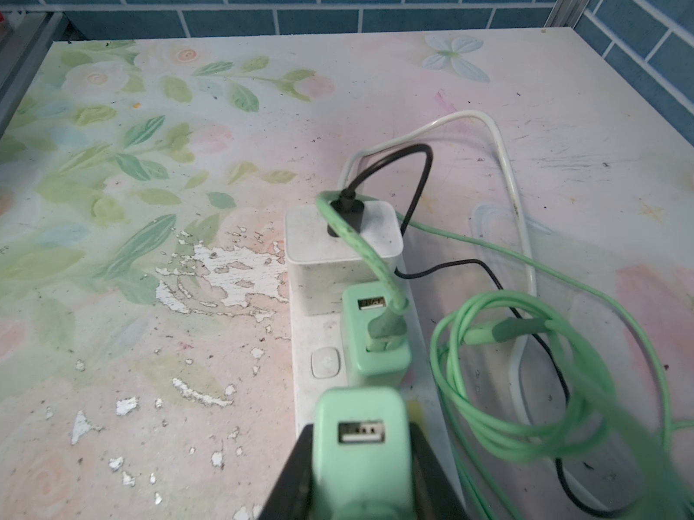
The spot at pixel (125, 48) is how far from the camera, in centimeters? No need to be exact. I'd estimate 37 cm.
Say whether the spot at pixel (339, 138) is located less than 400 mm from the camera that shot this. yes
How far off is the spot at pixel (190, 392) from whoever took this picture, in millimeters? About 181 mm.
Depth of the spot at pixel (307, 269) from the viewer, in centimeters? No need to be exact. Estimated at 13 cm.
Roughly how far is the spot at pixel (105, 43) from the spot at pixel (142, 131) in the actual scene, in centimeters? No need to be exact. Looks like 17 cm.
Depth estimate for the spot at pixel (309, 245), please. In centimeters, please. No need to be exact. 13 cm or so.
